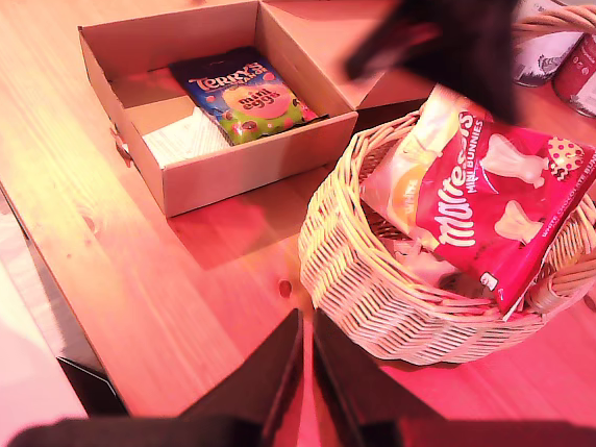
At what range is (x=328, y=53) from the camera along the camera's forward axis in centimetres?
51.3

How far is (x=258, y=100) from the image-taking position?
501 millimetres

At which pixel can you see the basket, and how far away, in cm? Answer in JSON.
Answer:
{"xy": [376, 275], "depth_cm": 28.9}

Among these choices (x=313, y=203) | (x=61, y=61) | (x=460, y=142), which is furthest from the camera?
(x=61, y=61)

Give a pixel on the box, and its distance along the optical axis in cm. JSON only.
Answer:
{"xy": [221, 175], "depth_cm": 40.4}

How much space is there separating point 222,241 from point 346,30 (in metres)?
0.303

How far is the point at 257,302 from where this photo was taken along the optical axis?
0.398 meters

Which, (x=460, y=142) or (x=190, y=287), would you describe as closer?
(x=460, y=142)

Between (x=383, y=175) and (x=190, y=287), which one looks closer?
(x=383, y=175)

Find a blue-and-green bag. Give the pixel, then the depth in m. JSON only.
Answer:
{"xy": [246, 96], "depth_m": 0.504}

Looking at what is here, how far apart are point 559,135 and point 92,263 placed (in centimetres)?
56.6

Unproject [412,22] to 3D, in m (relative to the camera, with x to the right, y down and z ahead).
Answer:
(0.053, -0.093, 0.218)

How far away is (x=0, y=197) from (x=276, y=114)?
1.039 meters

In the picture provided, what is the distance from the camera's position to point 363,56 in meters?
0.203

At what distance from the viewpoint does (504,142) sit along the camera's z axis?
264 millimetres

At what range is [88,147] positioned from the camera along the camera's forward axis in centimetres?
45.5

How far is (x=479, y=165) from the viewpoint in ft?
0.890

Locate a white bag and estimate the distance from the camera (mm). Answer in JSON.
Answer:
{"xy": [191, 138], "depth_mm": 484}

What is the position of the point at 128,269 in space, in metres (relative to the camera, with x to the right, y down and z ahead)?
(-0.140, 0.038, 0.393)

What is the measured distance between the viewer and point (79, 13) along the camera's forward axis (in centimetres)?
56.3

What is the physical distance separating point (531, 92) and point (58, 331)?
40.44 inches
